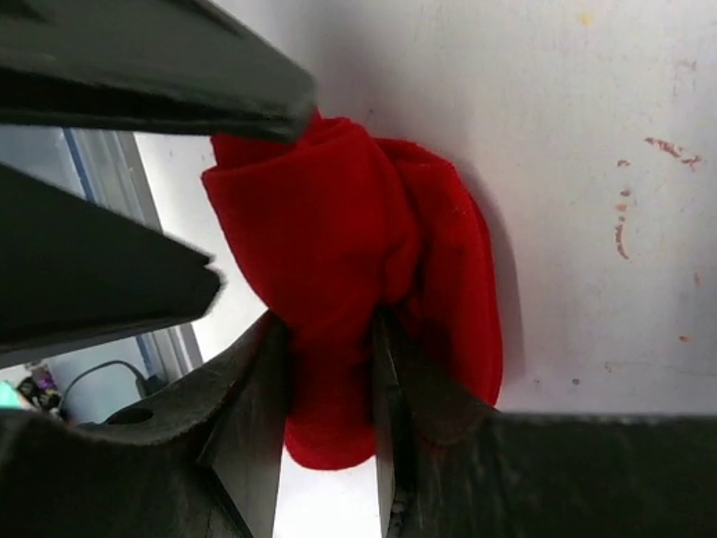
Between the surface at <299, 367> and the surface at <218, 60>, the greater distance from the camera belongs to the surface at <299, 367>.
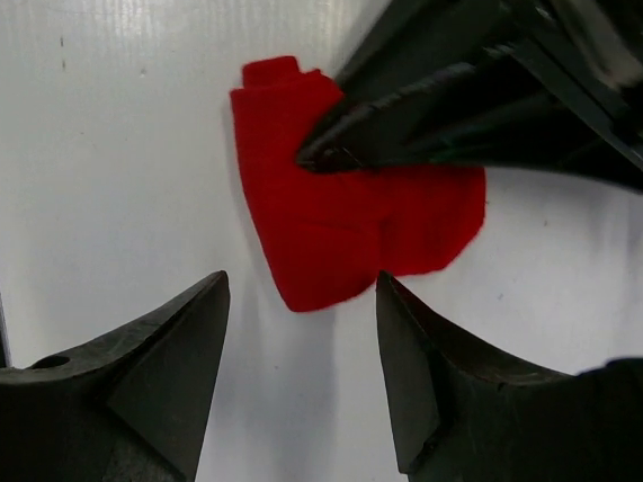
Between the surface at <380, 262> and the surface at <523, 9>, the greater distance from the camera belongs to the surface at <380, 262>.
